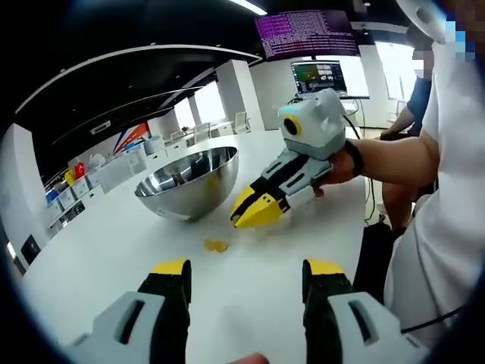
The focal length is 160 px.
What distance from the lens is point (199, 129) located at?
2656mm

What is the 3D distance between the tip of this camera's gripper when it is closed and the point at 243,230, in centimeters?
9.7

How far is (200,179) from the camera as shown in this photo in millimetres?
191

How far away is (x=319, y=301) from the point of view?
58mm

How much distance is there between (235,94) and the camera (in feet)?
12.465

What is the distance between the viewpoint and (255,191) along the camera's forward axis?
0.208 m

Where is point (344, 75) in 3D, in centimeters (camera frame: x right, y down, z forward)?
(61.8, -70.6, 71.3)

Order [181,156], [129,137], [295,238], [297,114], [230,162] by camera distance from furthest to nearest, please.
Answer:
1. [129,137]
2. [181,156]
3. [230,162]
4. [295,238]
5. [297,114]

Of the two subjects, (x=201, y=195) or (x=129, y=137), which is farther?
(x=129, y=137)

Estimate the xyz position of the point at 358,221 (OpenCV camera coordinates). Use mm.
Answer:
(143, 47, 170)

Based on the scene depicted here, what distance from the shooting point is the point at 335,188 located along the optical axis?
9.82 inches

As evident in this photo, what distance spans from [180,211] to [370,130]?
15.389ft

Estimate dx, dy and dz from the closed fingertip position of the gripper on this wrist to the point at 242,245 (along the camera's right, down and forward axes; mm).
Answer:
(-5, 26, 71)

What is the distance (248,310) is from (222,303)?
0.028 meters

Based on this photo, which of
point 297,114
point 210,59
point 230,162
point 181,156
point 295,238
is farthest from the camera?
point 210,59

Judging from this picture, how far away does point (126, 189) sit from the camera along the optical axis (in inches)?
25.12

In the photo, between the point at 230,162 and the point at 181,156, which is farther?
the point at 181,156

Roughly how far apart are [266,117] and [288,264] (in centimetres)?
497.5

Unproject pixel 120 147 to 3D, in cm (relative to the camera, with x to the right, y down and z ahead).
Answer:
(-597.3, -178.4, 556.7)

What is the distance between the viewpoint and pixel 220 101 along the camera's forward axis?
14.984 feet

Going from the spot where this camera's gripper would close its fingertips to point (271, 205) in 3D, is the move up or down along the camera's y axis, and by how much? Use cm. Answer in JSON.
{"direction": "up", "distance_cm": 2.9}

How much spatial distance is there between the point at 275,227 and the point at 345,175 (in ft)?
0.431

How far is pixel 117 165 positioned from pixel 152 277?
1508 mm

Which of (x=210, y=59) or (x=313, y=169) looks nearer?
(x=313, y=169)

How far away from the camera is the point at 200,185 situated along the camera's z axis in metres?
0.195

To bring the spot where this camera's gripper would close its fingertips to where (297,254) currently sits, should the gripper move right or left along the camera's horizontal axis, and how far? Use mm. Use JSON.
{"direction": "right", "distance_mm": 57}

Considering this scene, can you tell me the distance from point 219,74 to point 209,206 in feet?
15.617
